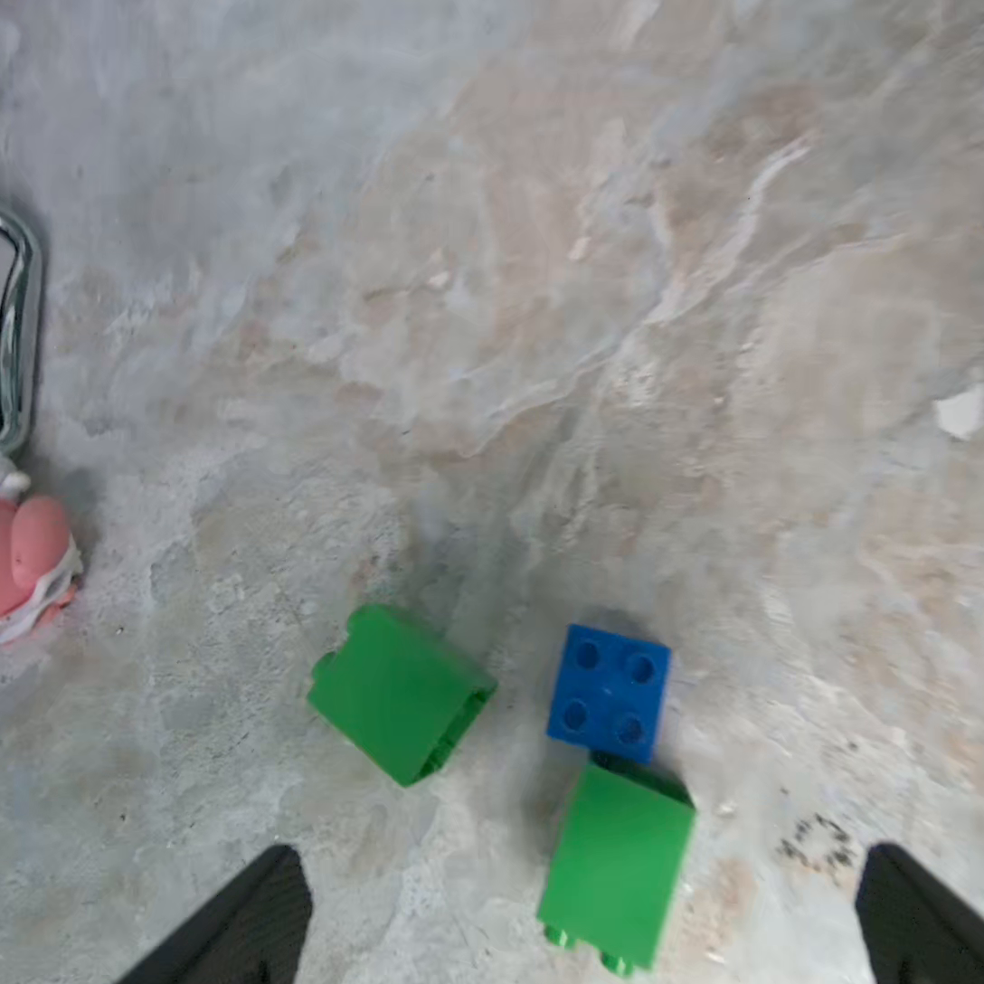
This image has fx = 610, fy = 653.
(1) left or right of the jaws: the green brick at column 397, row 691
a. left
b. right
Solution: a
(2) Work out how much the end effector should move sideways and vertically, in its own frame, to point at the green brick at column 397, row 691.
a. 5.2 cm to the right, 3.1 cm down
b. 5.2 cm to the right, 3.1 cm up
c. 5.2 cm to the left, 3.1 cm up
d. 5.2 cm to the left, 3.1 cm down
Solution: d
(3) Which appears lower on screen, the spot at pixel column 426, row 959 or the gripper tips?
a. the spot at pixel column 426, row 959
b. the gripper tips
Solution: a
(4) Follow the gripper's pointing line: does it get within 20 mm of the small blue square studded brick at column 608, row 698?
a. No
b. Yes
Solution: a
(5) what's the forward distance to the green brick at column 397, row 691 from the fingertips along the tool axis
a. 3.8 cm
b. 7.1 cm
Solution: b
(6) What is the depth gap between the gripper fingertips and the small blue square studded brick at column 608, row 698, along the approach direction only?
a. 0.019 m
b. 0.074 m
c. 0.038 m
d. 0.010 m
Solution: b
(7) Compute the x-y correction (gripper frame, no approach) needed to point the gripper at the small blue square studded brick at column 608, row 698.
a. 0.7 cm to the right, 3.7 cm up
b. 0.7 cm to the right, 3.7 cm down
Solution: b
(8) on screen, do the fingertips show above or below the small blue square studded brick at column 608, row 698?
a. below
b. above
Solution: a
